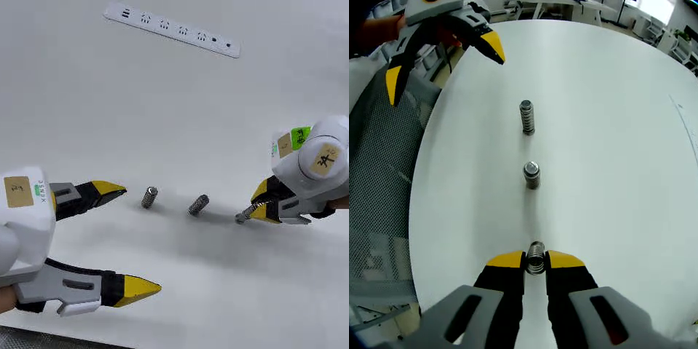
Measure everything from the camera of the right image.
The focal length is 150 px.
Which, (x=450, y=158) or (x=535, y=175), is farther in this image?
(x=450, y=158)

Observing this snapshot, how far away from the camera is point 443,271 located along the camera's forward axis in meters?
0.168

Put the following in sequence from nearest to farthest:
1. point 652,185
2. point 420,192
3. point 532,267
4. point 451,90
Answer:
point 532,267, point 652,185, point 420,192, point 451,90

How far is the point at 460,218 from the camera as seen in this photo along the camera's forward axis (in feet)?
0.621

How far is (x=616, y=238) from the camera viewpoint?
0.162 meters

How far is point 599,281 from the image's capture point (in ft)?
0.481

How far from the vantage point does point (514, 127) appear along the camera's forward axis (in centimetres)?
22.1

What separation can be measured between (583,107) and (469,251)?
10.91 inches

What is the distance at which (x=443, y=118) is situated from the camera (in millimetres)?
245

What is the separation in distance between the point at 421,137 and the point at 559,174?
0.935 ft

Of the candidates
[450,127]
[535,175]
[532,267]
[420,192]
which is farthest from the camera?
[450,127]

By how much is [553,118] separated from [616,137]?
103 mm

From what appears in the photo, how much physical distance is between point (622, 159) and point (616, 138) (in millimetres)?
36

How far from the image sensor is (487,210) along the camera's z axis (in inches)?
7.47

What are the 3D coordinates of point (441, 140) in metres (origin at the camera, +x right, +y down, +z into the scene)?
(-0.140, -0.059, 0.230)

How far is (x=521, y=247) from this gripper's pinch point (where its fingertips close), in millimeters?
57

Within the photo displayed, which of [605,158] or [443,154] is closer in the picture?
[605,158]

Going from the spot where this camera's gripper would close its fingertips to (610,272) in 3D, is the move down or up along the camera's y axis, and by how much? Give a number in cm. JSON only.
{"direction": "down", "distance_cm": 6.4}

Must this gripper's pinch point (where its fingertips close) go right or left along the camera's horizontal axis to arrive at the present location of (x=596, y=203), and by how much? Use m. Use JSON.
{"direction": "right", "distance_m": 0.080}

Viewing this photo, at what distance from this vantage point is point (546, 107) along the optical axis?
229mm

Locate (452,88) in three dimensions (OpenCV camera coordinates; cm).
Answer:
(-15.8, -18.8, 27.1)

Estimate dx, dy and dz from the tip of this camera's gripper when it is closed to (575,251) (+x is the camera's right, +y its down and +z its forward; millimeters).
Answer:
(49, 29, 41)

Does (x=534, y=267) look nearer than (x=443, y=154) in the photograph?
Yes

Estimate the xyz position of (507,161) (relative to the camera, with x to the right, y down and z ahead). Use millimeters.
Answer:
(-21, -18, 206)

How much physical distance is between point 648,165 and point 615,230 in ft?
0.395

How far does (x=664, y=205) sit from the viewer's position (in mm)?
163

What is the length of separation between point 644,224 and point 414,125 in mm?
451
